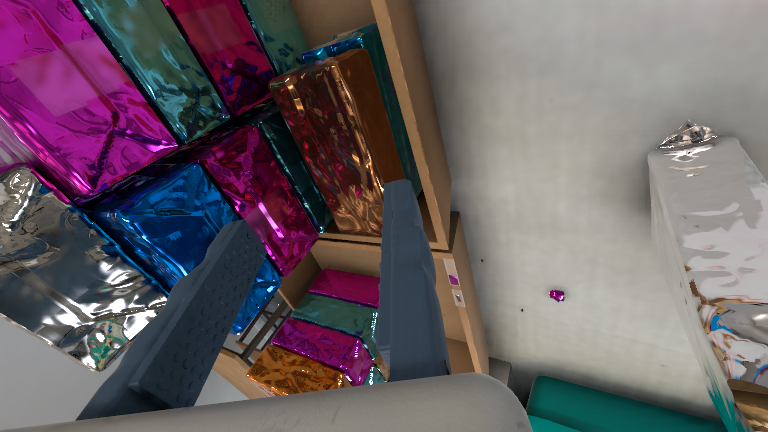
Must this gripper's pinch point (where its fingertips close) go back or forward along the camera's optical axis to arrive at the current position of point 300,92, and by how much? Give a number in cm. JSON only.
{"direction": "forward", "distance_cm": 2.0}

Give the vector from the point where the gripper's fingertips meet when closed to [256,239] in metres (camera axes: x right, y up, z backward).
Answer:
(-0.064, -0.017, -0.012)

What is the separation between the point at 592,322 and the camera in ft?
0.912

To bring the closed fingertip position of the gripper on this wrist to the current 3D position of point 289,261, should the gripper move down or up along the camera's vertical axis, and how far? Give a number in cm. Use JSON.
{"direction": "down", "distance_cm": 3.5}

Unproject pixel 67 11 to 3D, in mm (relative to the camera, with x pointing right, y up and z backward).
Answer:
(-118, 76, -115)

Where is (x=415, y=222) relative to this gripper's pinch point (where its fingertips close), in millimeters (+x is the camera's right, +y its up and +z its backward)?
(8, -8, 30)

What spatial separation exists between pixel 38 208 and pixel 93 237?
0.020 metres

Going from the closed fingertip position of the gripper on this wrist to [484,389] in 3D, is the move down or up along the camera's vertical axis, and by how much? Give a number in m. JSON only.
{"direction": "down", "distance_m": 0.032}

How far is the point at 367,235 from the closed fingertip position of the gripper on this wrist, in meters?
0.101

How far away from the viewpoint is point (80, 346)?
130mm

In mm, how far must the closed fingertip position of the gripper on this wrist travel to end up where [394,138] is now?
70

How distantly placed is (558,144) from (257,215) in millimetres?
188

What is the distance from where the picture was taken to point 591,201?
8.16 inches

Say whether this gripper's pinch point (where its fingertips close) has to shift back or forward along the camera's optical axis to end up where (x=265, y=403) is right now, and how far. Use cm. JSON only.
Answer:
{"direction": "back", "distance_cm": 7.9}

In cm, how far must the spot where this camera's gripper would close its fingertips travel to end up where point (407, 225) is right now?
3.6

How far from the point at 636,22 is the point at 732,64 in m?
0.045

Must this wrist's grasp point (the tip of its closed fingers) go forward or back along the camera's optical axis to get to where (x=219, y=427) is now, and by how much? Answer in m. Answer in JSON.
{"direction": "back", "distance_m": 0.082}

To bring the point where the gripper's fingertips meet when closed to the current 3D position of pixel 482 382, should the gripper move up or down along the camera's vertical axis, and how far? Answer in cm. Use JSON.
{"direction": "down", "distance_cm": 3.2}

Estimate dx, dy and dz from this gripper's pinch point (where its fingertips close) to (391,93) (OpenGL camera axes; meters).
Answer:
(0.002, 0.068, -0.049)

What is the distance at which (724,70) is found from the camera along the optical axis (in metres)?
0.141
